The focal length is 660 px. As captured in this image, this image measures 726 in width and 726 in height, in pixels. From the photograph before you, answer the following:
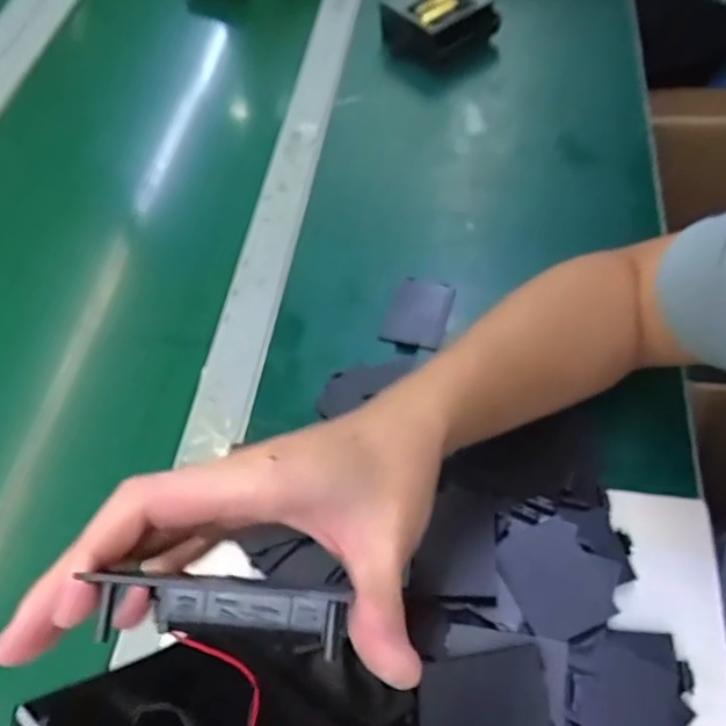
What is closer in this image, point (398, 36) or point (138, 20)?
point (398, 36)

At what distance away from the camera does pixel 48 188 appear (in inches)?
60.91

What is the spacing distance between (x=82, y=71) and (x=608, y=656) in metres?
1.489

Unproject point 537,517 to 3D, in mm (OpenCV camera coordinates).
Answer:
(100, 89, 375)

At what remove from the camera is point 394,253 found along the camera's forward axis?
52.6cm

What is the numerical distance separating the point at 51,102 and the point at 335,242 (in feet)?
3.843

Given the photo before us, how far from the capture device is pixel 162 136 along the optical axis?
1.525m

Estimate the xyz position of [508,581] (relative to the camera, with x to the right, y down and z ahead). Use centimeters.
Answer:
(8.1, 12.1, 36.1)

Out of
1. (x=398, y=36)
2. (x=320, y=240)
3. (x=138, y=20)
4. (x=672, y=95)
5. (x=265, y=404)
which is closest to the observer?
(x=265, y=404)

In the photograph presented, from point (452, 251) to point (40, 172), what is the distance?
4.306ft

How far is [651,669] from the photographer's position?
0.335m

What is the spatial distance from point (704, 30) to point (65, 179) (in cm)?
133.6

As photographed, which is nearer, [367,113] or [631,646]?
[631,646]

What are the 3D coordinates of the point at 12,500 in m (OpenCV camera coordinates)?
(-0.574, 0.225, 1.086)

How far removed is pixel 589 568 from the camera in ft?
1.186

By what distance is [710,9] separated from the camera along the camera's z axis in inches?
41.02

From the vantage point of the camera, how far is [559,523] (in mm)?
373

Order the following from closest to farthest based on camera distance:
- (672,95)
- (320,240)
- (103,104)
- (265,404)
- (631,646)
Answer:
(631,646) < (265,404) < (320,240) < (672,95) < (103,104)

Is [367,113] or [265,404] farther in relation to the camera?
[367,113]

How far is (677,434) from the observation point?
40.5 cm

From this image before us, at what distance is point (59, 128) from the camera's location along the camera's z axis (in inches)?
58.01

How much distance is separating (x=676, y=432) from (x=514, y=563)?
0.135 m

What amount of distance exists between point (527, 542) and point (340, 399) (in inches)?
5.93
